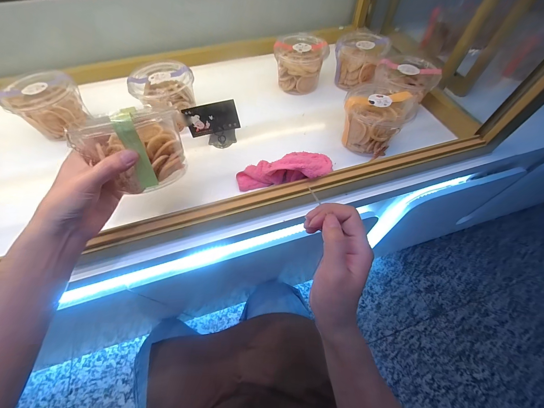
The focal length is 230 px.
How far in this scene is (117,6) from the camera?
0.627 meters

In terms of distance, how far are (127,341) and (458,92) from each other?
3.996 ft

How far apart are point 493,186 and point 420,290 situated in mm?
453

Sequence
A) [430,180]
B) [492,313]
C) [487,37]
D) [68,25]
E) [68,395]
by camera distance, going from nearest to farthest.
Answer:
[430,180], [487,37], [68,25], [68,395], [492,313]

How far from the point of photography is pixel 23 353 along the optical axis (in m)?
0.243

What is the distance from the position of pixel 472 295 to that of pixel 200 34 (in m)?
1.356

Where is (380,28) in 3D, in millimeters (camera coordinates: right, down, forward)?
(329, -532, 703)

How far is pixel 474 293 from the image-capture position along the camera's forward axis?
2.910 feet

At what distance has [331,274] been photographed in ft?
0.702

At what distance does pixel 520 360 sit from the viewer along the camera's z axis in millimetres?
769

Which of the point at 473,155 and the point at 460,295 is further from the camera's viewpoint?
the point at 460,295

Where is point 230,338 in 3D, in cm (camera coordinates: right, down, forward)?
(-9.7, 32.0, 55.1)

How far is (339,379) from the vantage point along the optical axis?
10.26 inches

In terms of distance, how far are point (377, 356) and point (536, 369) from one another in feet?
1.637

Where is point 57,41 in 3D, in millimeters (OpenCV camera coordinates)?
(-630, -475, 680)

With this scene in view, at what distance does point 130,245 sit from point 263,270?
628mm

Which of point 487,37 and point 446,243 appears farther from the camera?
point 446,243

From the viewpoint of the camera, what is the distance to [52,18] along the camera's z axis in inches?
24.67

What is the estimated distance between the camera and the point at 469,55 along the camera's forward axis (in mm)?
507

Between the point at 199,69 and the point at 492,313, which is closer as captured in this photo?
the point at 199,69

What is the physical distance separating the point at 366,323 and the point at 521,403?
19.02 inches

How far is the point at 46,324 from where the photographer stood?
259 millimetres

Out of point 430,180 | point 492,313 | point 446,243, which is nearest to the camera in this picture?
point 430,180
